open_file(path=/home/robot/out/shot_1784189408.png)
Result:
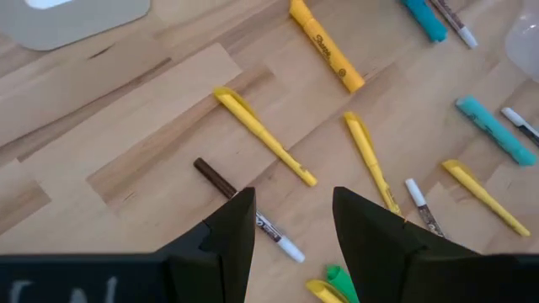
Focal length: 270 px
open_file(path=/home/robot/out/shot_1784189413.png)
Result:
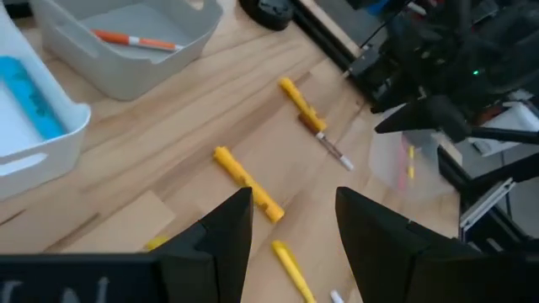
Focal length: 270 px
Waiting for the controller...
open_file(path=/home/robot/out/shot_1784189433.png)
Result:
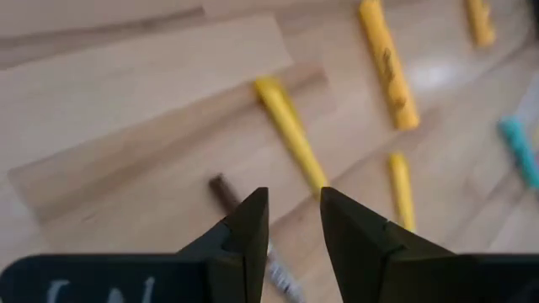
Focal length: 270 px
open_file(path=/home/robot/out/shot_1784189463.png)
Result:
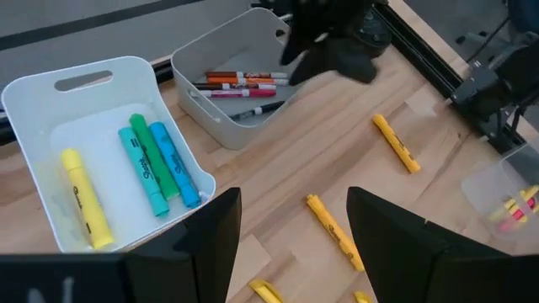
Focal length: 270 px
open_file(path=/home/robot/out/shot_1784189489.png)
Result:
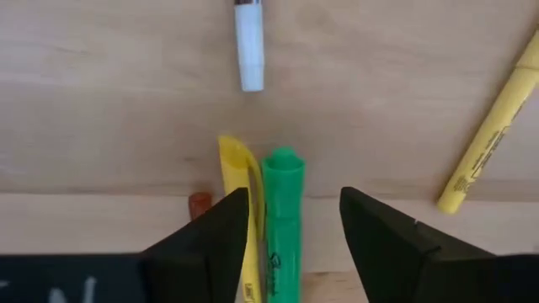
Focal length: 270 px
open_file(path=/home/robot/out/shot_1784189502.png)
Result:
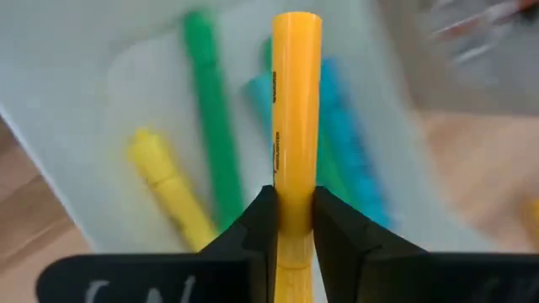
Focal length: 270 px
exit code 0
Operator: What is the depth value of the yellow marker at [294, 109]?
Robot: It's about 3.7in away.
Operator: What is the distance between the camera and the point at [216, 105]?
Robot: 5.9in.
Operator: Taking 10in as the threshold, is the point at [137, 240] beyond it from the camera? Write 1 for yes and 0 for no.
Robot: 0
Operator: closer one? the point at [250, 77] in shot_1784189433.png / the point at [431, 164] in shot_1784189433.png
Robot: The point at [250, 77] in shot_1784189433.png, I think.
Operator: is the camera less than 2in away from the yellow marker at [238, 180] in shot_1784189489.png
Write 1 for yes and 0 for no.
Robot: 0
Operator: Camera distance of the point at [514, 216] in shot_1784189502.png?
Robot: 9.3in, roughly.
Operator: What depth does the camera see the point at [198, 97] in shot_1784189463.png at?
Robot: It's 14.0in away.
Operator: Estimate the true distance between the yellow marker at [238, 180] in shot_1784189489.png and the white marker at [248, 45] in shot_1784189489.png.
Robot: 2.1in or so.
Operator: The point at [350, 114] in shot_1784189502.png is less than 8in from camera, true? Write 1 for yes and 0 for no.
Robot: 1
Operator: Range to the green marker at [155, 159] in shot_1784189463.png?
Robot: The depth is 12.9in.
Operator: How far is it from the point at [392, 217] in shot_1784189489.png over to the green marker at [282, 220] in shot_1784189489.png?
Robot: Around 2.2in.
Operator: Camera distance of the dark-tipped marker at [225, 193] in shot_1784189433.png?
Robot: Estimated at 6.4in.
